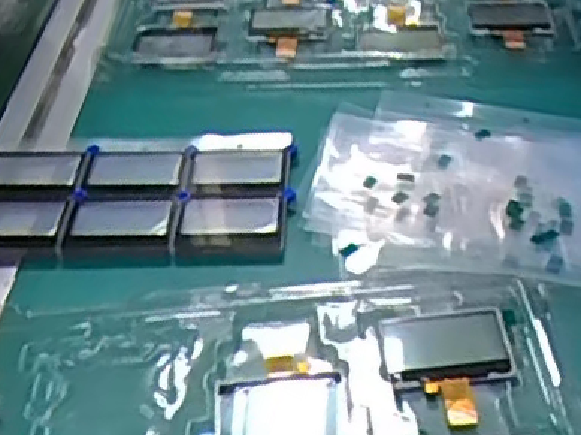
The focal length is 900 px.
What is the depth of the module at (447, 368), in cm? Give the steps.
Endpoints: (382, 368), (515, 368)
True size ≈ 4.9 cm
Size in pixels = 515 - 382 = 133 px
Depth = focal length · true size / size in pixels = 900 · 4.9 / 133 = 33.2 cm
